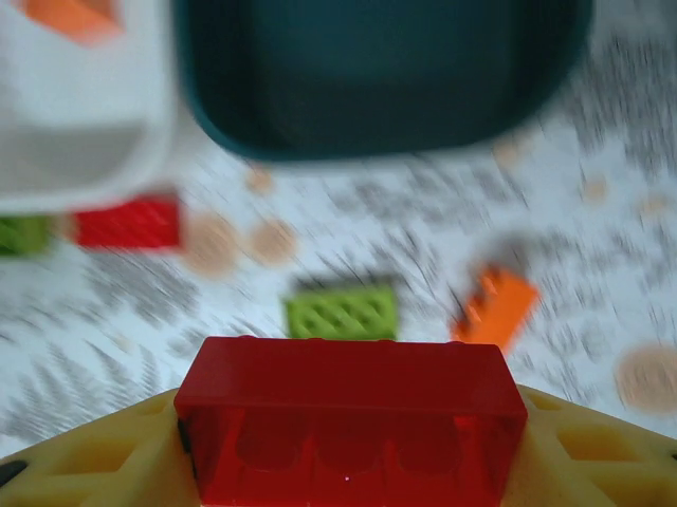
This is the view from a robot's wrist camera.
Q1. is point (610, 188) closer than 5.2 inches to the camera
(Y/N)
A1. N.

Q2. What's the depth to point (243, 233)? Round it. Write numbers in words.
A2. Ten inches.

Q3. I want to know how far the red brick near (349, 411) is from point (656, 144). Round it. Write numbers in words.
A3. Nine inches.

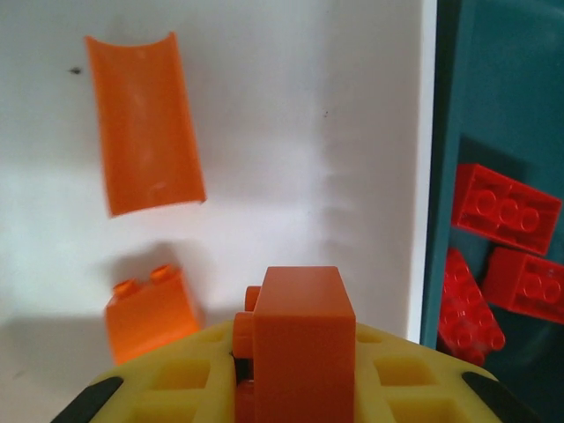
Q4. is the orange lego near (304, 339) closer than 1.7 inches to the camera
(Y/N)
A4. N.

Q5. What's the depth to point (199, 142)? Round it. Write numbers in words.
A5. Six inches.

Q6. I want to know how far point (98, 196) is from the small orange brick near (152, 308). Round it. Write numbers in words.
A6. Two inches.

